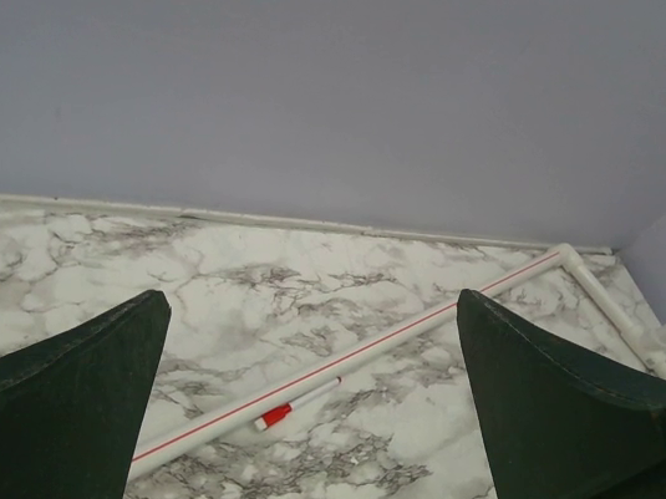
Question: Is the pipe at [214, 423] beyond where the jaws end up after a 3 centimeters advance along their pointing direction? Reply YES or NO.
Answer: YES.

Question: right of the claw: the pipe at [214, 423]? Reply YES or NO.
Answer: NO.

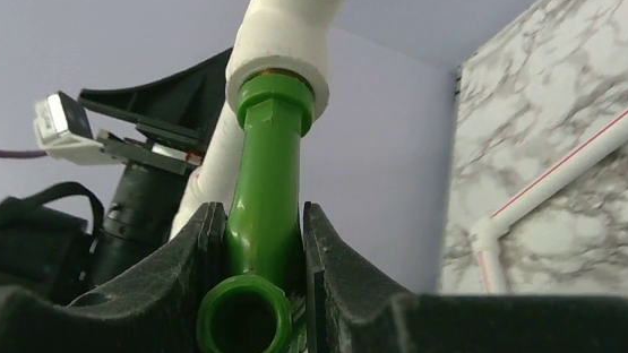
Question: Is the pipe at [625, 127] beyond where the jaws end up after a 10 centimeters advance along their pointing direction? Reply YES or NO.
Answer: YES.

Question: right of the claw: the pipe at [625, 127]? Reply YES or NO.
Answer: YES.

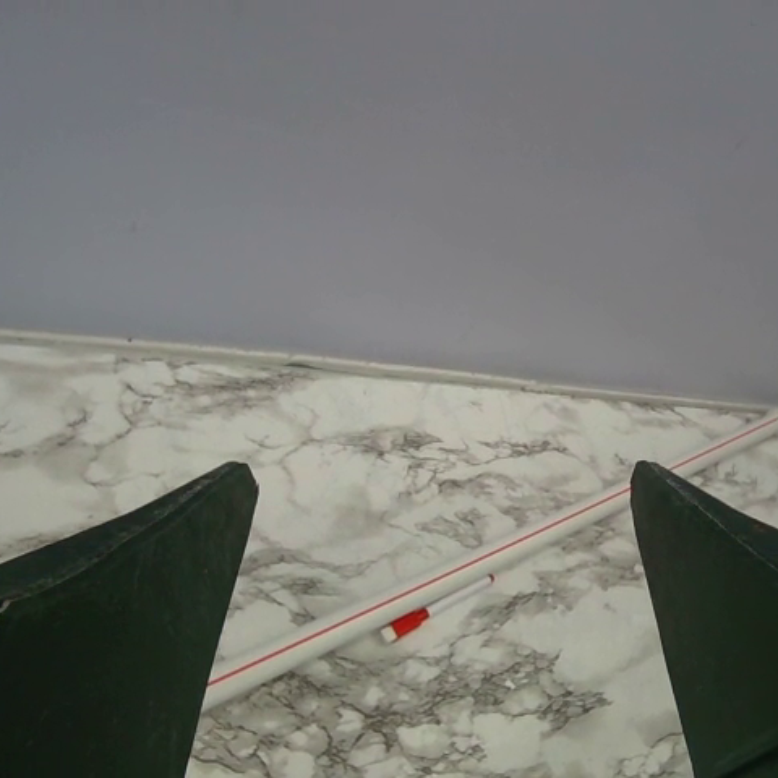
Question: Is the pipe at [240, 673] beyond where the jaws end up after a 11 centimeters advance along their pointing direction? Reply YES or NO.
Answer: NO.

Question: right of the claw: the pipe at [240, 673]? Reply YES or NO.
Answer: NO.

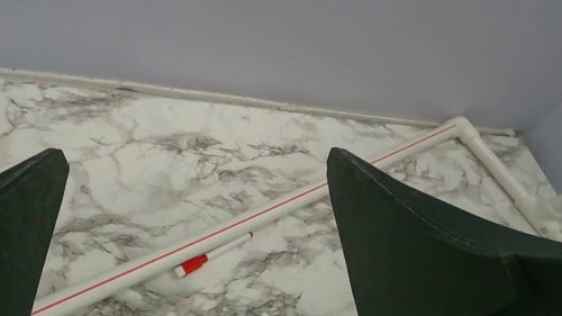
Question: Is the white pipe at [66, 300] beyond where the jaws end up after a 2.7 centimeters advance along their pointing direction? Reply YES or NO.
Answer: YES.

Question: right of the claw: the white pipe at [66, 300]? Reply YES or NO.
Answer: NO.

